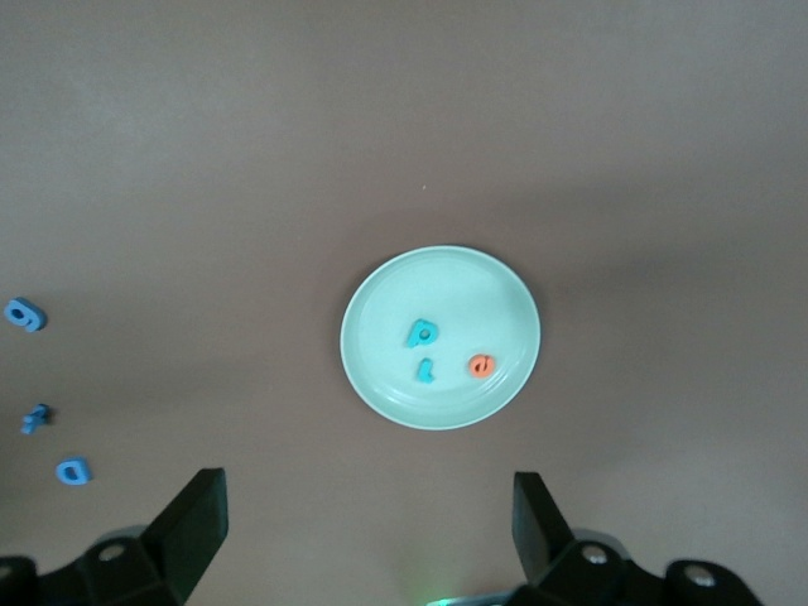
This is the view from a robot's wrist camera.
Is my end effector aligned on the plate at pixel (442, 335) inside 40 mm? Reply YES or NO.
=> NO.
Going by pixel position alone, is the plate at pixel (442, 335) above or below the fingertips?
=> Above.
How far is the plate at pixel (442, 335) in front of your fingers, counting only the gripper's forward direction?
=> 341 mm.
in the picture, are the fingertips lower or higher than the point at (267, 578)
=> Higher.
